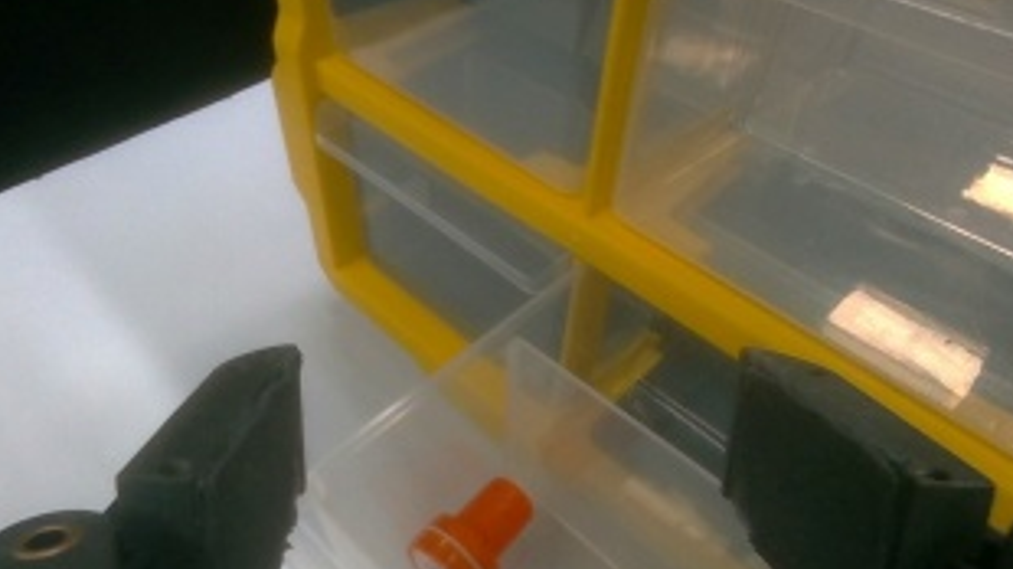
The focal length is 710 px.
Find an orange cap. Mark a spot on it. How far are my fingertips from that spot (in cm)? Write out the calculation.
Where the fingertips would meet: pixel (506, 384), depth ≈ 11.2 cm
Orange cap: pixel (468, 541), depth ≈ 20.6 cm
Forward = object depth − fingertip depth = 20.6 − 11.2 = 9.4 cm
Right of the fingertips ≈ -0.3 cm
Down from the fingertips ≈ 5.1 cm
Straight-line distance = √(forward² + right² + down²) = √(9.4² + (-0.3)² + 5.1²) = 10.7 cm
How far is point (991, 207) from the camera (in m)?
0.12
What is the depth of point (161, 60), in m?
0.43
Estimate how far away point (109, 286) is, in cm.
35.0
